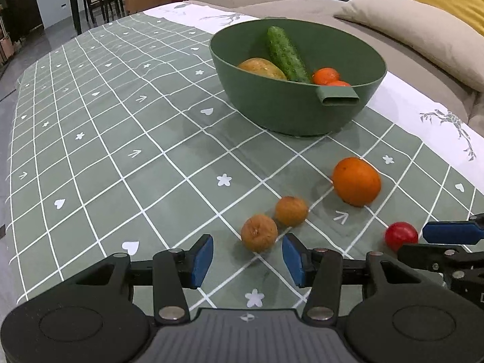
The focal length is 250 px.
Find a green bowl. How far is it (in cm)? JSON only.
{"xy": [285, 107], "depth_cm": 20.6}
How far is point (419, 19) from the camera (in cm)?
39.8
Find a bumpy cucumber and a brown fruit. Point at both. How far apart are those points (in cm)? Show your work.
Bumpy cucumber: pixel (283, 55), depth ≈ 27.7 cm
Brown fruit: pixel (259, 230), depth ≈ 17.0 cm
Difference across the image ≈ 18.9 cm
Depth difference = 27.7 - 17.0 = 10.7 cm
Total distance = √(difference across the image² + depth difference²) = √(18.9² + 10.7²) = 21.7 cm
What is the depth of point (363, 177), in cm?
18.6
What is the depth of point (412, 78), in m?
0.372
